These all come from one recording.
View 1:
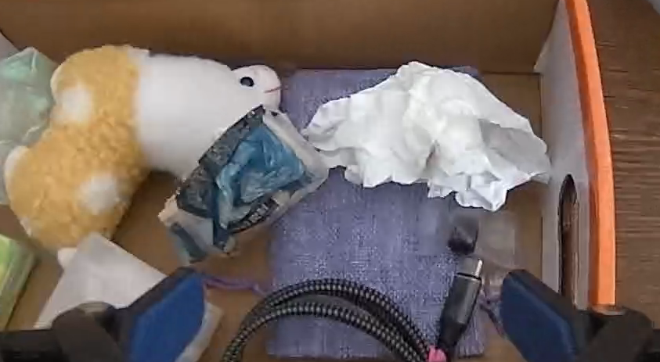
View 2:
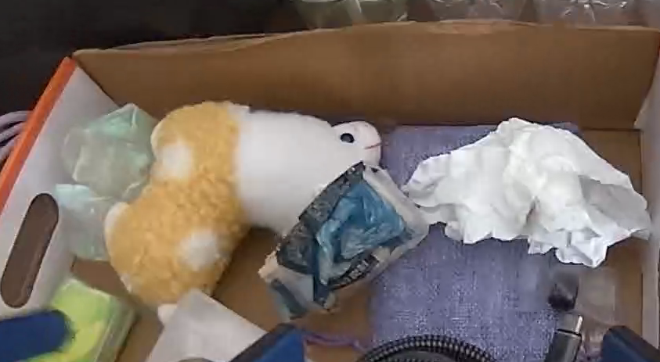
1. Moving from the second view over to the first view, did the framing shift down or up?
Down.
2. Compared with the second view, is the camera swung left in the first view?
No.
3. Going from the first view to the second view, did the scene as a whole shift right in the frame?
Yes.
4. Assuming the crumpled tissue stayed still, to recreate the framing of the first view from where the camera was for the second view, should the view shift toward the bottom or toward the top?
Toward the bottom.
